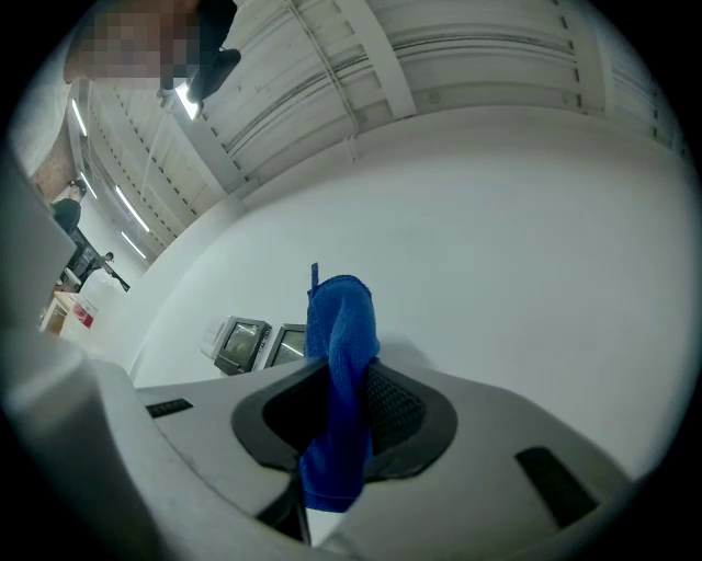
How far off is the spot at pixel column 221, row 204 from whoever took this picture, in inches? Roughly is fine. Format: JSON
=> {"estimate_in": 48}
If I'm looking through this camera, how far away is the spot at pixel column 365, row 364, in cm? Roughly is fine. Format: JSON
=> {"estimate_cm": 10}
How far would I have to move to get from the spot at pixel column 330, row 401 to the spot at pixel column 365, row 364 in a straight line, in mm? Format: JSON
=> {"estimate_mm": 34}
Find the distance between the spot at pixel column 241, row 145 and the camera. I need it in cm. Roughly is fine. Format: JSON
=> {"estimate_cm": 123}
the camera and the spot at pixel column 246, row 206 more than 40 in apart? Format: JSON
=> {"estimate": true}
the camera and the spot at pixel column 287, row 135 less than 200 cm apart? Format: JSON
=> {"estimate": true}
